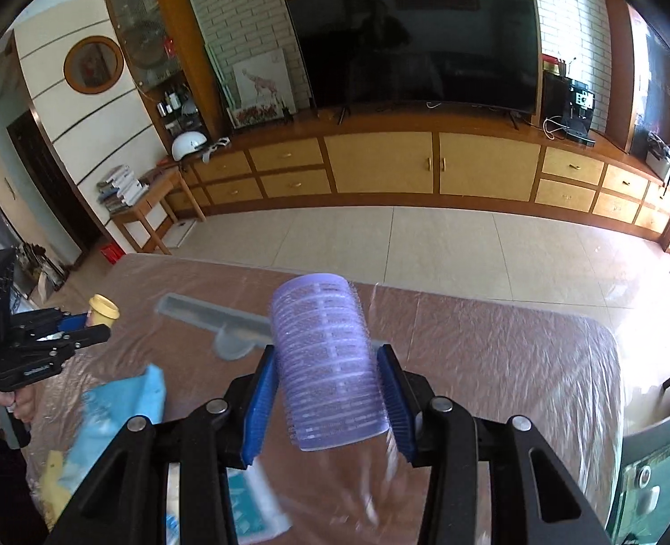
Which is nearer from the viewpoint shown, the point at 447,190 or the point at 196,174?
the point at 447,190

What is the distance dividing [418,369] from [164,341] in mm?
255

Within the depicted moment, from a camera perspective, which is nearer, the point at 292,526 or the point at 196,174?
the point at 292,526

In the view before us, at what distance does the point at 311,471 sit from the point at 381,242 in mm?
1306

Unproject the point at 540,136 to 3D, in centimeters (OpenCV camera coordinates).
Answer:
(103.8, -70.9, 97.8)

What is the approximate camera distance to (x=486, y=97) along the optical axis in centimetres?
107.0

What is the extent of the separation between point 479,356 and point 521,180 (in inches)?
57.74

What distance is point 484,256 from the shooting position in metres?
1.210

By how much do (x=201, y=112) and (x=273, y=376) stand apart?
2077mm

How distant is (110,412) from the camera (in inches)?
5.68

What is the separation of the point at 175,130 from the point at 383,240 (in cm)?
180.6

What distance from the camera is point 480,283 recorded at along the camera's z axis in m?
1.120

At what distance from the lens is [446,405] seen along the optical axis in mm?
71

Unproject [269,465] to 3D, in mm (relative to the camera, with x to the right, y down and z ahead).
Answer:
(-47, 136, 157)

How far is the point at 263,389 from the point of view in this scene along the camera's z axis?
0.284 ft

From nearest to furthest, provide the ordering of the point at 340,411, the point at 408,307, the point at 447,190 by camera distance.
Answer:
the point at 340,411 → the point at 408,307 → the point at 447,190

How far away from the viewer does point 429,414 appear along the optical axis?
70 millimetres

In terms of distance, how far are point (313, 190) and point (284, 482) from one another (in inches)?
63.97

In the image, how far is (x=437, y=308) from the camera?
21.5cm

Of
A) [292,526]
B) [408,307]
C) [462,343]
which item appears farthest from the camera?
[408,307]

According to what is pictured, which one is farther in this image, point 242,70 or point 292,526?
point 242,70

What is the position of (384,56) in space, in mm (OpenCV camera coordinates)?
(253, -1095, 1062)

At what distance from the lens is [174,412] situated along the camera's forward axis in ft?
0.634
